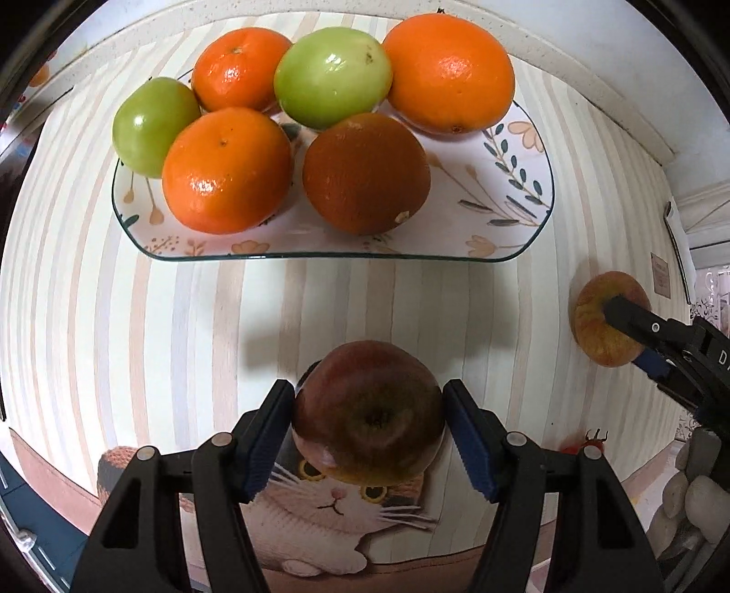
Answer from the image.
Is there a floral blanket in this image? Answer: no
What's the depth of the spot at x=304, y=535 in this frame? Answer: The depth is 14 centimetres.
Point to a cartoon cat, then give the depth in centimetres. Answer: x=338, y=507, 14 centimetres
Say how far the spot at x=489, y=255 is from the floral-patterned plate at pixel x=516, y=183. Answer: It's about 7 centimetres.
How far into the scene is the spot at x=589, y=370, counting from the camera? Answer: 17 centimetres from the camera.
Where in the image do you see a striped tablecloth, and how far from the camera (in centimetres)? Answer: x=365, y=297, 15 centimetres
